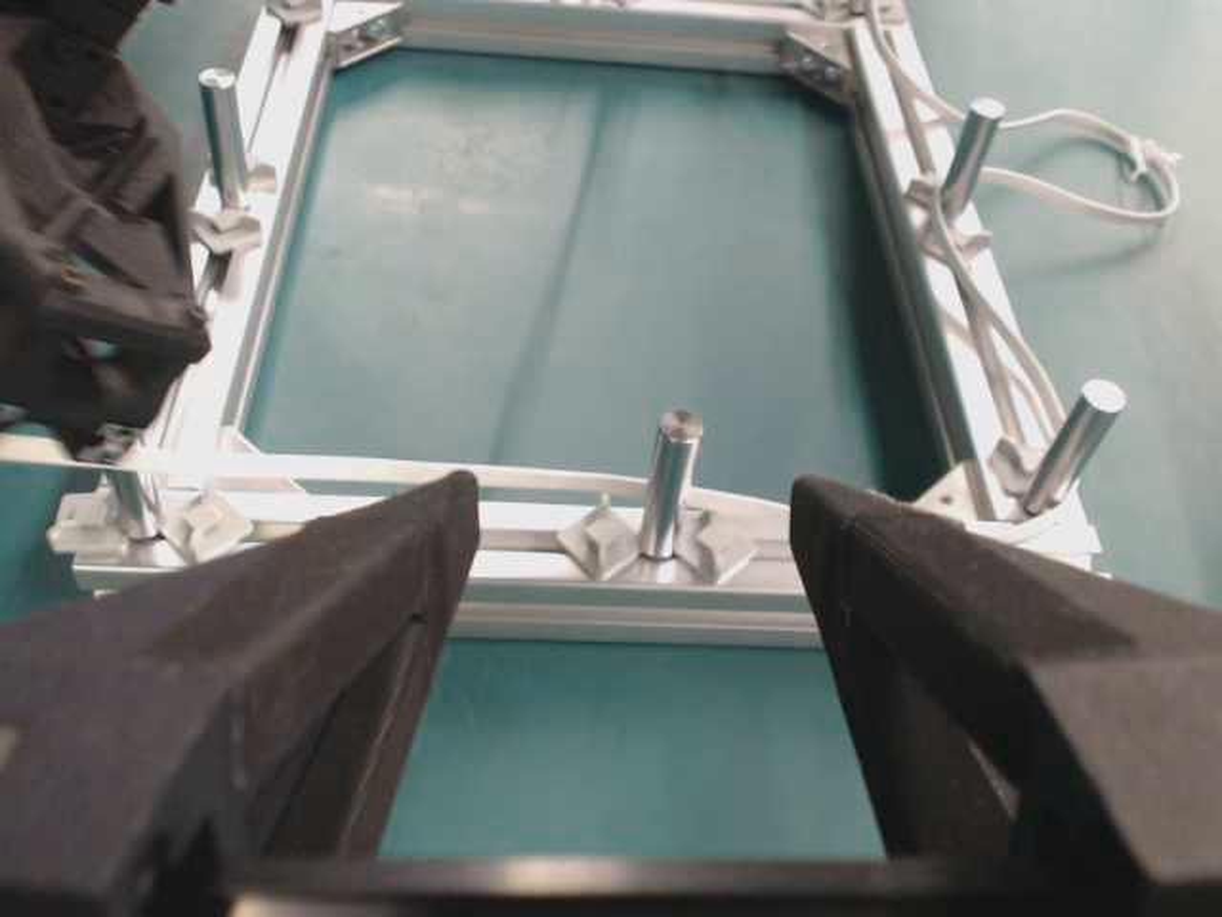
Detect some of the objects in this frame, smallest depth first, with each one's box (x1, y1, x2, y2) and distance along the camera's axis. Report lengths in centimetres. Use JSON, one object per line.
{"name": "silver metal peg", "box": [640, 409, 703, 560], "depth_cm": 32.2}
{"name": "silver metal peg", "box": [105, 470, 160, 541], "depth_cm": 33.6}
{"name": "silver metal peg", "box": [1022, 380, 1127, 516], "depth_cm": 34.5}
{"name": "silver aluminum frame", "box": [74, 0, 1100, 646], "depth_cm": 35.2}
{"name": "silver metal peg", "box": [199, 67, 250, 210], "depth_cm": 41.0}
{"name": "silver metal peg", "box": [941, 97, 1006, 222], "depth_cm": 44.2}
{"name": "white cable", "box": [865, 0, 1182, 225], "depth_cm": 58.1}

